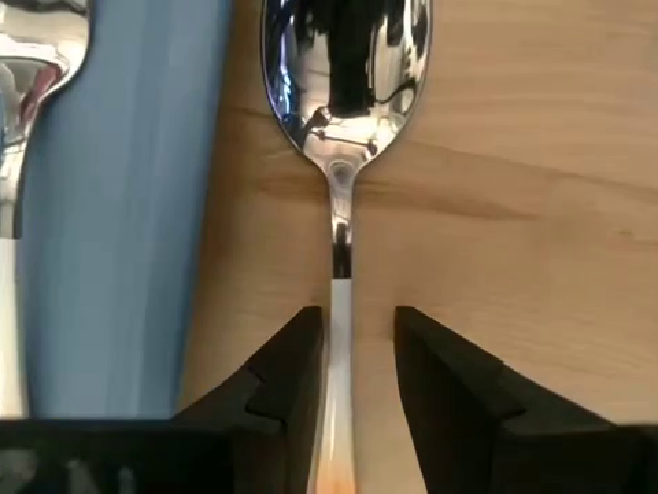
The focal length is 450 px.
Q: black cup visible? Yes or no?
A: no
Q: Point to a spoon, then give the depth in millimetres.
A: column 346, row 83, 98 mm
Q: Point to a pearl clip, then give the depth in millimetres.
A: No pearl clip in view, so I can't say.
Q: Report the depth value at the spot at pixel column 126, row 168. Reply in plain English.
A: The spot at pixel column 126, row 168 sits about 103 mm away.
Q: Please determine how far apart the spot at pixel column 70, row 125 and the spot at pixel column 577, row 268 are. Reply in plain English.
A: Around 127 mm, point to point.
